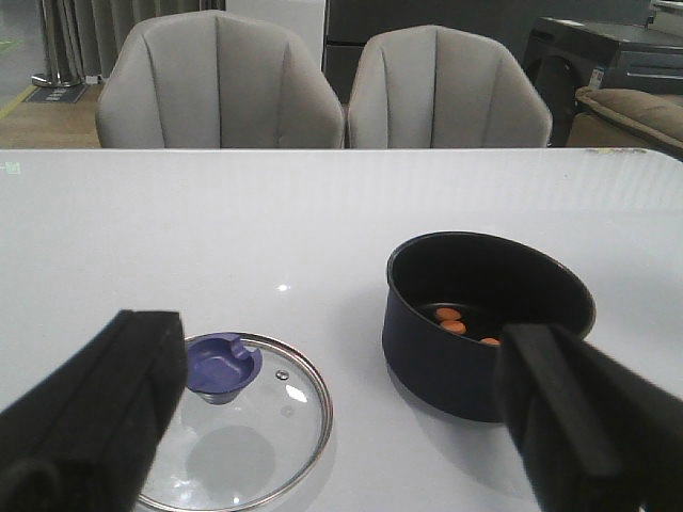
Between the spot at pixel (x=8, y=185) and the spot at pixel (x=216, y=66), the object deeper in the scene is the spot at pixel (x=216, y=66).
Of the pair the spot at pixel (x=384, y=377) and the spot at pixel (x=339, y=223), the one farther out is the spot at pixel (x=339, y=223).
Going straight from the spot at pixel (x=384, y=377) to the spot at pixel (x=168, y=269) covers 27.1 centimetres.
The range from the camera to the spot at pixel (x=409, y=189) is 81.5 centimetres.
The spot at pixel (x=91, y=331) sits 48.2 centimetres from the camera.
